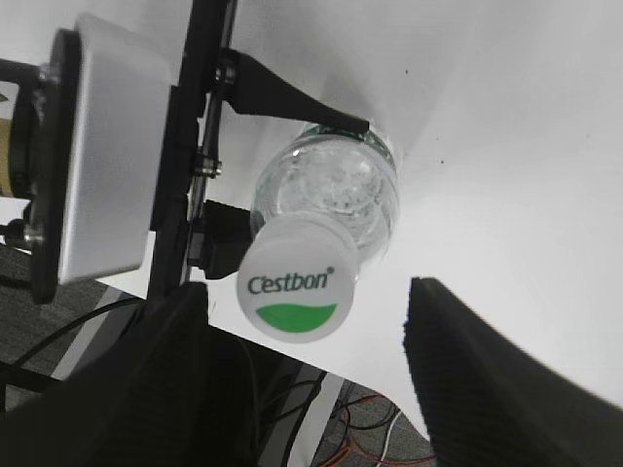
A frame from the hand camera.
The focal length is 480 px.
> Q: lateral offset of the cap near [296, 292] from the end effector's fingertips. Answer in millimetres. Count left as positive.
3
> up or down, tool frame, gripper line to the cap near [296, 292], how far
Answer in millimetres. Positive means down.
-6
